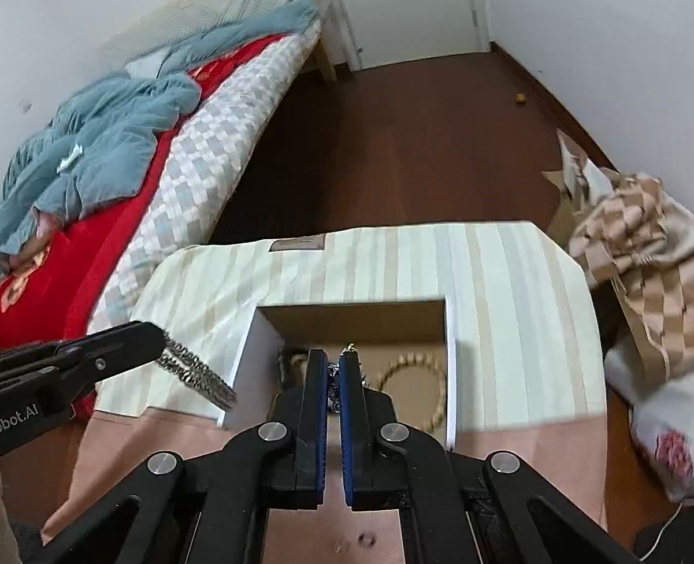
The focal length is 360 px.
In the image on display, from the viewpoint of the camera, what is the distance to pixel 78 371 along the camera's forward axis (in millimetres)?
102

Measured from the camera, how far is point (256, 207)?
1344 mm

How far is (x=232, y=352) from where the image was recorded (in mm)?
376

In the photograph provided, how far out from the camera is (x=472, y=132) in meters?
1.306

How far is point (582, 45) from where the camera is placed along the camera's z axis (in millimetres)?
822

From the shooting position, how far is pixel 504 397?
285 mm

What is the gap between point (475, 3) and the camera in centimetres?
158.8

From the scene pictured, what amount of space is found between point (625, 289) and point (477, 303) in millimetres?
438

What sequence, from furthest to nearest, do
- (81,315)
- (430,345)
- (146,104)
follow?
(146,104) > (81,315) > (430,345)

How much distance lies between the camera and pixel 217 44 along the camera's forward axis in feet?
4.757

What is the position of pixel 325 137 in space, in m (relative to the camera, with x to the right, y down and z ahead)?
(-0.095, -0.663, 1.548)

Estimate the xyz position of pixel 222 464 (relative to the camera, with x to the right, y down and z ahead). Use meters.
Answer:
(-0.025, 0.038, 0.063)

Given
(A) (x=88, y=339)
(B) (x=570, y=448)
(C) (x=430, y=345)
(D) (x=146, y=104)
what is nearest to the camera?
(A) (x=88, y=339)

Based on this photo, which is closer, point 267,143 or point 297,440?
point 297,440

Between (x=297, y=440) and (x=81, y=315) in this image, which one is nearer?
(x=297, y=440)

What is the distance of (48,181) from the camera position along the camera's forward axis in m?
0.756

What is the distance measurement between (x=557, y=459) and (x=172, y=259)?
561mm

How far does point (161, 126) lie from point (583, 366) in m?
0.944

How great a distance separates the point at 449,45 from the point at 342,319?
2282mm

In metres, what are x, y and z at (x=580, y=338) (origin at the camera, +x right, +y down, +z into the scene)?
(0.227, 0.056, 0.290)

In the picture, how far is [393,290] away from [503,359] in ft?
0.462

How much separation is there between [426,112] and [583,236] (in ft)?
3.690
